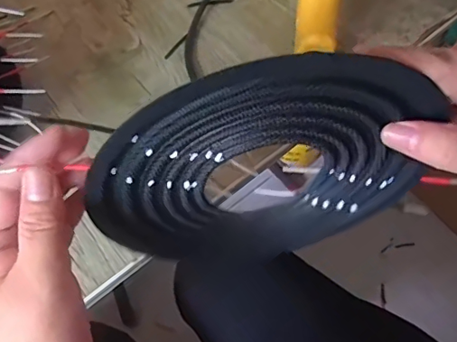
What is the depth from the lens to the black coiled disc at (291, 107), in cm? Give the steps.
Opposite edges: (85, 202), (452, 111)
True size parallel to the image plane ≈ 19.5 cm
Apparent size = sqrt((452 - 85)^2 + (202 - 111)^2) = 378 px
Focal length ≈ 510 px
Distance = focal length * true size / apparent size = 510 * 19.5 / 378 = 26.3 cm
